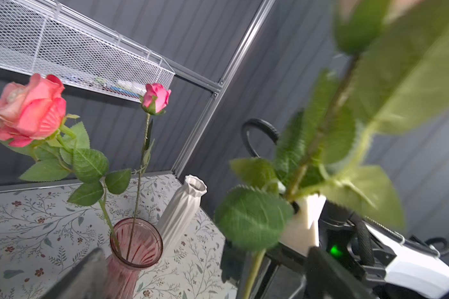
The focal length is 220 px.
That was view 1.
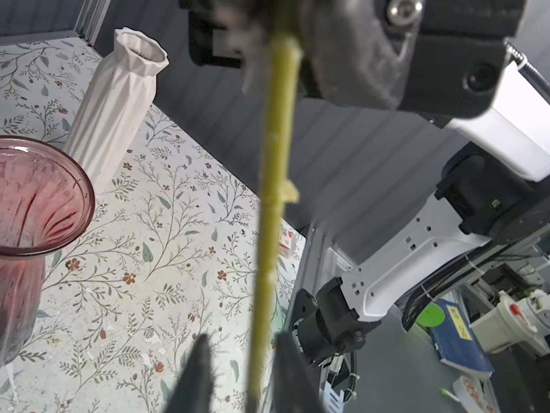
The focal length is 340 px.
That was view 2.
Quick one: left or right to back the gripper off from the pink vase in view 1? Right.
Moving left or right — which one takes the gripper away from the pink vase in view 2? Right.
